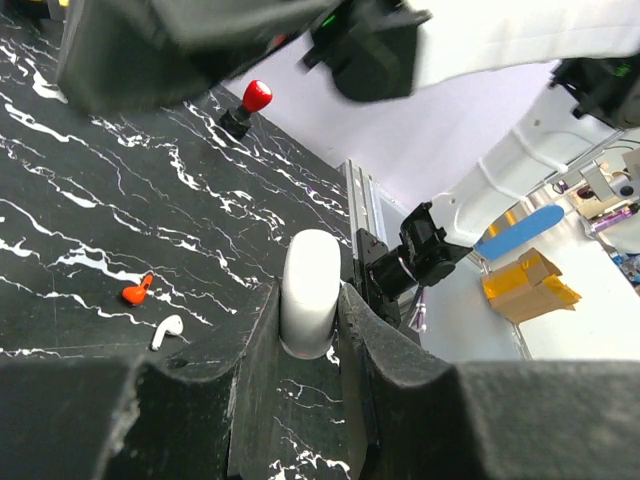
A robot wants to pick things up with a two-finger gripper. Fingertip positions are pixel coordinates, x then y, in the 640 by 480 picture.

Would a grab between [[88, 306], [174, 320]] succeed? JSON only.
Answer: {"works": false, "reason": "misses"}

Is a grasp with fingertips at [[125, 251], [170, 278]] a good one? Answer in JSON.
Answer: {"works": false, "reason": "misses"}

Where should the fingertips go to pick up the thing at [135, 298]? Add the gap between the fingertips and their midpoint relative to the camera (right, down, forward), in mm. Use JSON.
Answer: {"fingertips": [[114, 276], [156, 299]], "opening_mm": 37, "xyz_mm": [-144, 37, 317]}

